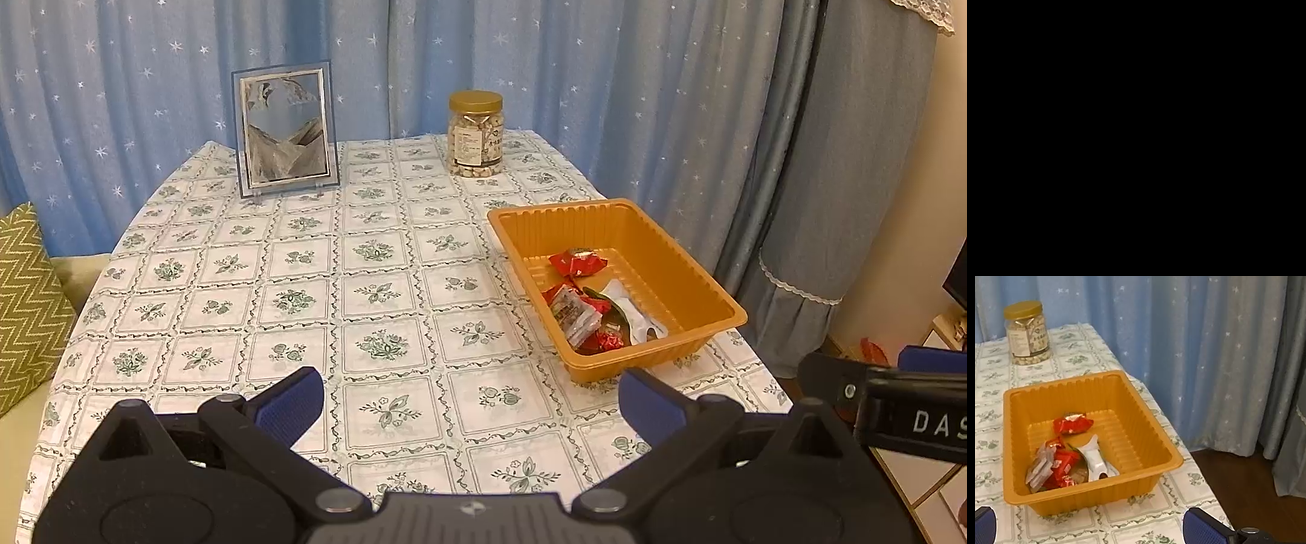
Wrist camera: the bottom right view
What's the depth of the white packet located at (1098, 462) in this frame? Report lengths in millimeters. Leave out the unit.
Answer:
458
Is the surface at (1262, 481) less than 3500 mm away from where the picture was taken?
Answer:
Yes.
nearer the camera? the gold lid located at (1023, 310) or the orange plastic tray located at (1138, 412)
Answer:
orange plastic tray
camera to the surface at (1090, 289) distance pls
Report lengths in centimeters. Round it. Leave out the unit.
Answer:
102
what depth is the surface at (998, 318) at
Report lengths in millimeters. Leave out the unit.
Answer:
951
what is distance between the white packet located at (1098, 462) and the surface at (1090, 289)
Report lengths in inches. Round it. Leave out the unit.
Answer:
28
